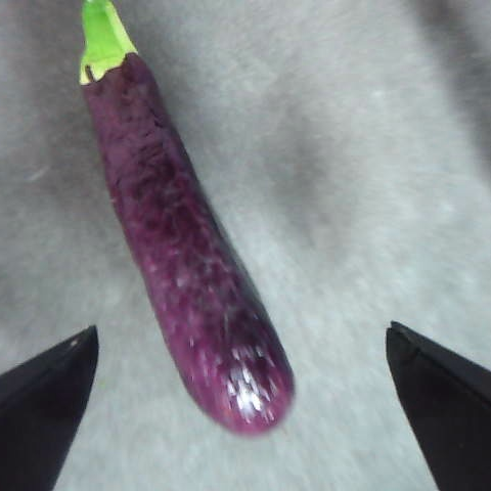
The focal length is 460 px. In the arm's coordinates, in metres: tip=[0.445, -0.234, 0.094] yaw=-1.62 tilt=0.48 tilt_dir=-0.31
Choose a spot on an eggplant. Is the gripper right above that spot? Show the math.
Eggplant: at (221, 340)
Going straight down, the gripper lands at: (230, 330)
Error right in the image ~ -0.004 m
Error up in the image ~ -0.004 m
Image right, in the arm's axes = (cos(yaw), sin(yaw)) = (cos(-1.62), sin(-1.62)) = (-0.049, -0.999)
Image up, in the arm's axes = (-sin(yaw), cos(yaw)) = (0.999, -0.049)
Move = error right * image right + error up * image up = -0.004 * (-0.049, -0.999) + (-0.004) * (0.999, -0.049) = (-0.004, 0.004) m
Target = tip + move = (0.445, -0.234) + (-0.004, 0.004) = (0.441, -0.230) m
Distance to move = sqrt((-0.004)**2 + 0.004**2) = 0.006 m
Lined up (within 0.02 m)? 0.006 < 0.02, so yes
